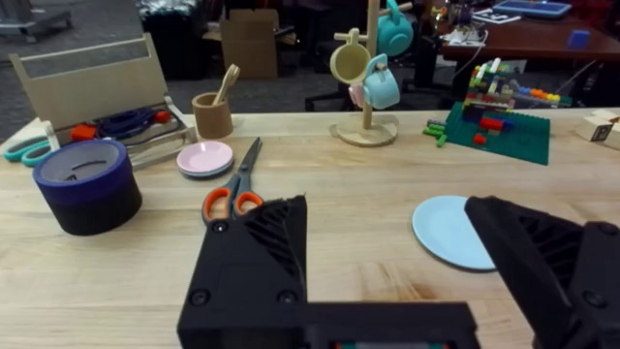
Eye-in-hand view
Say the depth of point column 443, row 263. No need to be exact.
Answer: Roughly 37 centimeters.
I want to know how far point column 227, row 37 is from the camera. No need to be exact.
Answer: That's 301 centimeters.
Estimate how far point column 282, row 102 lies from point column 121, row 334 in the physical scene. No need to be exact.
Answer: 260 centimeters
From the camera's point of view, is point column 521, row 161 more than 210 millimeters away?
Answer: Yes.
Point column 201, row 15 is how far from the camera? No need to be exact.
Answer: About 314 centimeters.
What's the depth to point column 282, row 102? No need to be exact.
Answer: The depth is 281 centimeters.
